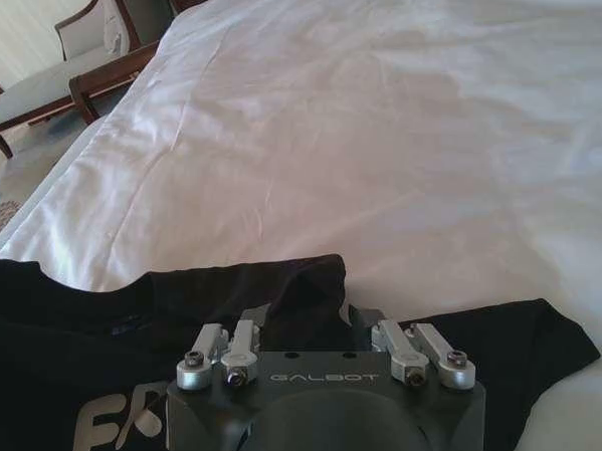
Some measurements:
The spot at x=525, y=347 is at a depth of 22 centimeters.
The spot at x=600, y=191 is at a depth of 29 centimeters.
The spot at x=377, y=109 is at a depth of 45 centimeters.
The spot at x=584, y=377 is at a depth of 21 centimeters.
The spot at x=40, y=134 is at a depth of 342 centimeters.
